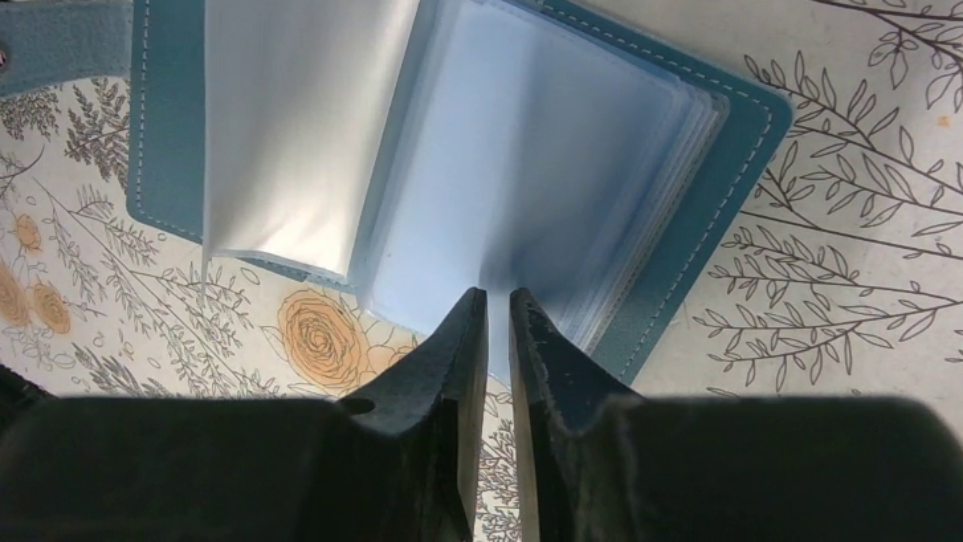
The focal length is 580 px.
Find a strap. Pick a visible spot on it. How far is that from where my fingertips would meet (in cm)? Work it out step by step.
Where the fingertips would meet: pixel (497, 301), depth ≈ 14.9 cm
Strap: pixel (17, 48), depth ≈ 12.3 cm
Forward = object depth - fingertip depth = 12.3 - 14.9 = -2.6 cm
Right of the fingertips ≈ -10.4 cm
Down from the fingertips ≈ -5.8 cm
Distance = √(forward² + right² + down²) = √((-2.6)² + (-10.4)² + (-5.8)²) = 12.2 cm
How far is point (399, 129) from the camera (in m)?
0.150
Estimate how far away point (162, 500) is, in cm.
3.1
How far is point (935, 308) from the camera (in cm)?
11.8
